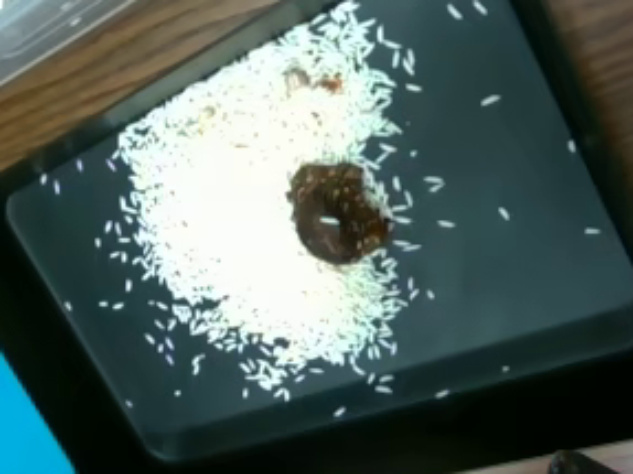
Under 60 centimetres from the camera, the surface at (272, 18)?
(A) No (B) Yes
B
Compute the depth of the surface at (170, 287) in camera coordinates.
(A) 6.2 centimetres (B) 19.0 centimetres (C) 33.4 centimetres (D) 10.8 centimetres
C
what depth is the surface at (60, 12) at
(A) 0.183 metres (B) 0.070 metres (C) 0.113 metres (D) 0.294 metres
D
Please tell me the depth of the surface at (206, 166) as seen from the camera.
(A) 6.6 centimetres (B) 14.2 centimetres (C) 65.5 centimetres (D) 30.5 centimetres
D
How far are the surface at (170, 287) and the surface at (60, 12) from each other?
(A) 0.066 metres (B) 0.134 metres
B
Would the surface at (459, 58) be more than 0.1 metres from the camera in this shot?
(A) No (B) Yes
B
